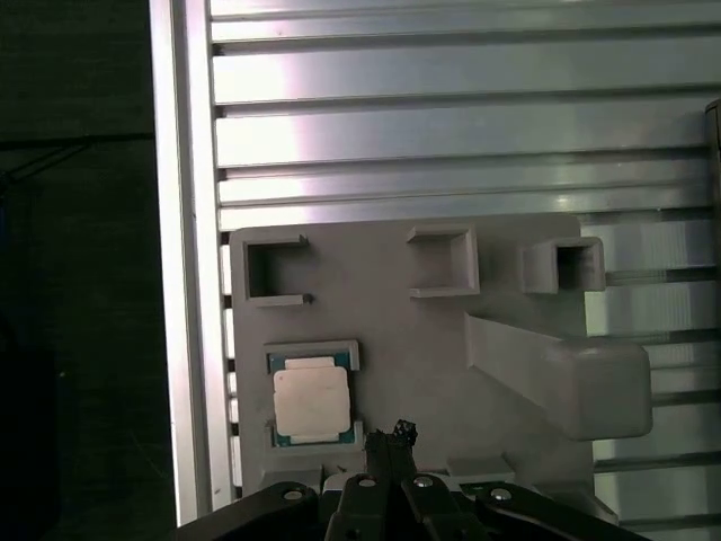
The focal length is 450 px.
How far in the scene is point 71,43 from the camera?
3.660 ft

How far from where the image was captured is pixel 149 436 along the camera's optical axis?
1100 millimetres

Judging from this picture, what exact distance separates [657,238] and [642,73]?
0.107 meters

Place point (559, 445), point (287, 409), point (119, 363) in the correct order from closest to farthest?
1. point (287, 409)
2. point (559, 445)
3. point (119, 363)

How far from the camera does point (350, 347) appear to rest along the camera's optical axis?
0.261m

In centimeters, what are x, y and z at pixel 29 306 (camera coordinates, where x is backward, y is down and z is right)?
(-110.3, 7.3, -82.3)

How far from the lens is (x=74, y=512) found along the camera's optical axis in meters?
1.095

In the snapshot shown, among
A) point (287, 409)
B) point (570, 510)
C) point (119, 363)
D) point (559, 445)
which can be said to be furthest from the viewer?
point (119, 363)

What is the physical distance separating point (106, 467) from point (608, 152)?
1.260 m

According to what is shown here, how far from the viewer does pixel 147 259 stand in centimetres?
110.7

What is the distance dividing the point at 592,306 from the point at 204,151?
26.5 centimetres

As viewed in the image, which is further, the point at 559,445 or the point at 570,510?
the point at 559,445

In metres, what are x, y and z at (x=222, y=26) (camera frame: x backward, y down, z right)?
(-0.281, -0.159, -0.087)

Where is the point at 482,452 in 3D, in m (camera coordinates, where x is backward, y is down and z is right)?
(-0.275, 0.109, 0.076)

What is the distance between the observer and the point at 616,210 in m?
0.285

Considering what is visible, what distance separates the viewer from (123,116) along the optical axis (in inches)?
43.86

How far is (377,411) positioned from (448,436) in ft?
0.153

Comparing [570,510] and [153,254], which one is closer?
[570,510]

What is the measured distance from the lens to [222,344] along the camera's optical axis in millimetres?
279

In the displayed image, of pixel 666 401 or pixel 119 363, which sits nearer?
pixel 666 401

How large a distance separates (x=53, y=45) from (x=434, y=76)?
125.4 centimetres

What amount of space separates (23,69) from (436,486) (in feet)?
4.731

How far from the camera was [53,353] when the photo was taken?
1.101 meters
